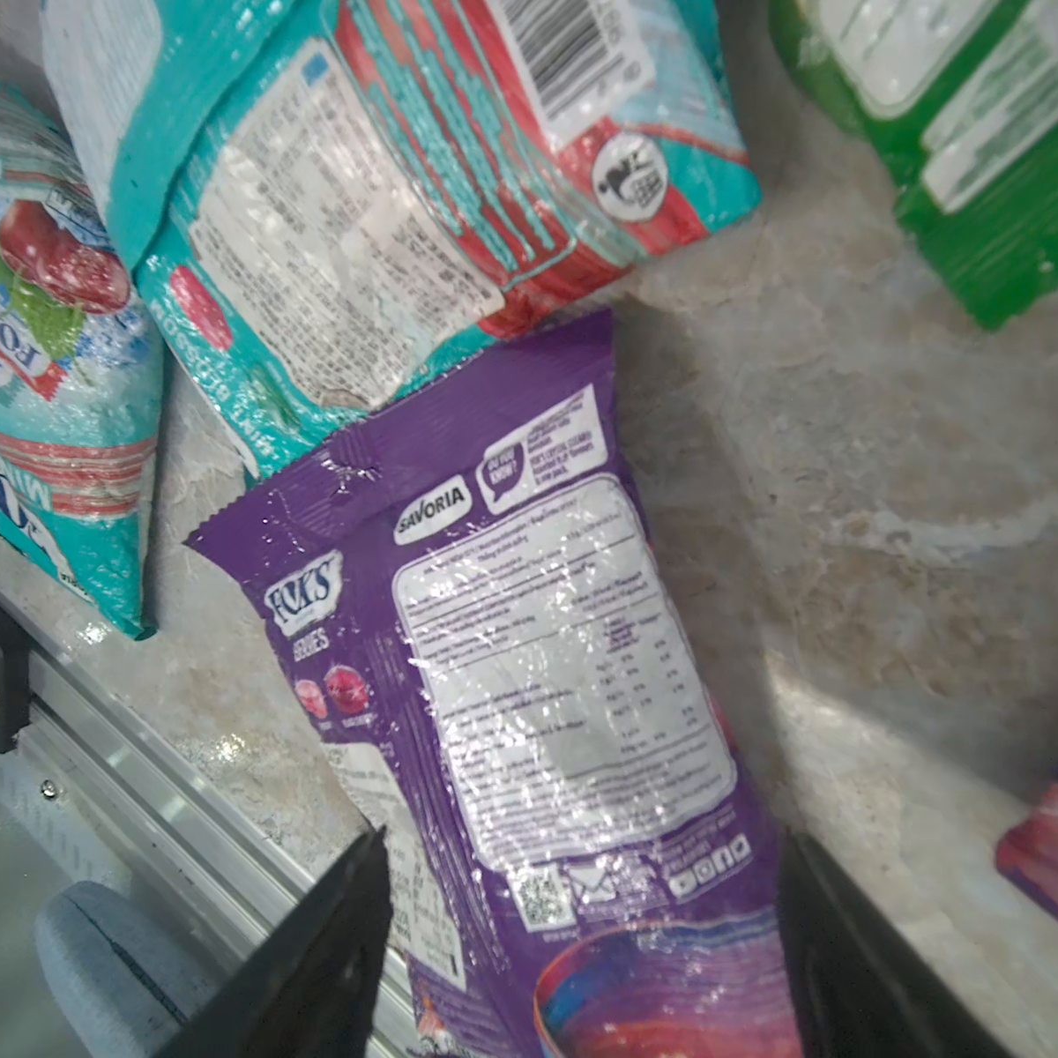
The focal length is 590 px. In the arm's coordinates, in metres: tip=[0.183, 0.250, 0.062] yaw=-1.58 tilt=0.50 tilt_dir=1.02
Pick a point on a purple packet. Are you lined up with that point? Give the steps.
Purple packet: at (439, 560)
Going straight down, the gripper lands at: (621, 797)
Error right in the image: about -0.042 m
Error up in the image: about 0.037 m
Image right, in the arm's axes = (cos(yaw), sin(yaw)) = (cos(-1.58), sin(-1.58)) = (-0.009, -1.000)
Image up, in the arm's axes = (-sin(yaw), cos(yaw)) = (1.000, -0.009)
Move = error right * image right + error up * image up = -0.042 * (-0.009, -1.000) + 0.037 * (1.000, -0.009) = (0.037, 0.042) m
Goal = tip + move = (0.183, 0.250) + (0.037, 0.042) = (0.220, 0.292) m
Distance to move = sqrt(0.037^2 + 0.042^2) = 0.056 m
Lined up (within 0.02 m)? 0.056 >= 0.02, so no
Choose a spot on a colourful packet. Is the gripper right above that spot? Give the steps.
Colourful packet: at (16, 339)
Going straight down, the gripper lands at: (621, 797)
Error right in the image: about -0.183 m
Error up in the image: about 0.082 m
Image right, in the arm's axes = (cos(yaw), sin(yaw)) = (cos(-1.58), sin(-1.58)) = (-0.009, -1.000)
Image up, in the arm's axes = (-sin(yaw), cos(yaw)) = (1.000, -0.009)
Move = error right * image right + error up * image up = -0.183 * (-0.009, -1.000) + 0.082 * (1.000, -0.009) = (0.084, 0.182) m
Goal = tip + move = (0.183, 0.250) + (0.084, 0.182) = (0.267, 0.432) m
Distance to move = sqrt(0.084^2 + 0.182^2) = 0.200 m
Lined up (within 0.02 m)? 0.200 >= 0.02, so no
